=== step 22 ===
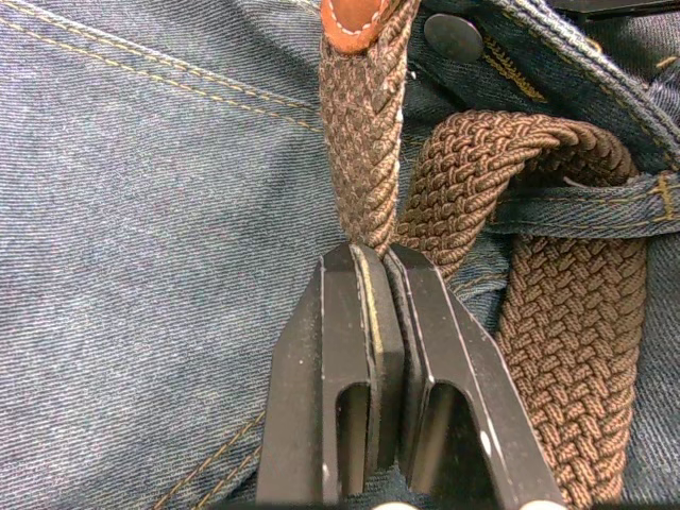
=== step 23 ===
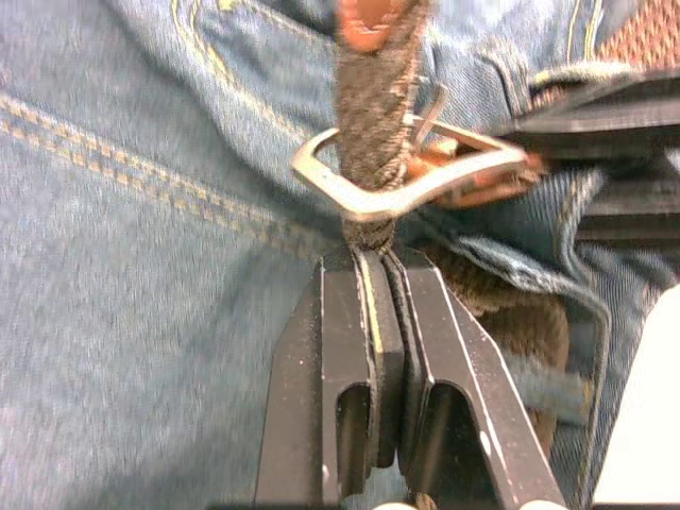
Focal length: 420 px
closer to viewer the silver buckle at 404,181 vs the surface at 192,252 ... silver buckle at 404,181
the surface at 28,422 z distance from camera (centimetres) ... 10.7
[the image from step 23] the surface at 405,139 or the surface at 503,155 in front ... surface at 405,139
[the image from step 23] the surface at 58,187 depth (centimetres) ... 12.7
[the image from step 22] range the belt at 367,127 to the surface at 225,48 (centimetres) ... 8.0
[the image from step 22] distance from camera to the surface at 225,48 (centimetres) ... 13.4
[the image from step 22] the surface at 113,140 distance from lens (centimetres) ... 12.2
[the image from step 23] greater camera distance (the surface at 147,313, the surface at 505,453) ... surface at 147,313
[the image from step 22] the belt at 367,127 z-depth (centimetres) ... 8.0
